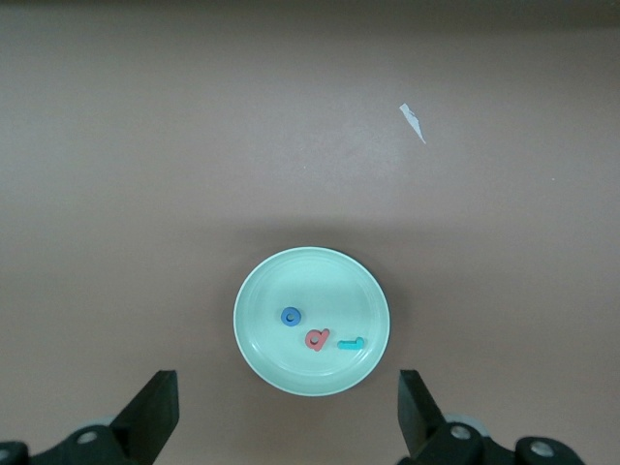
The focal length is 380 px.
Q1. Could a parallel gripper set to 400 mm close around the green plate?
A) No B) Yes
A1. B

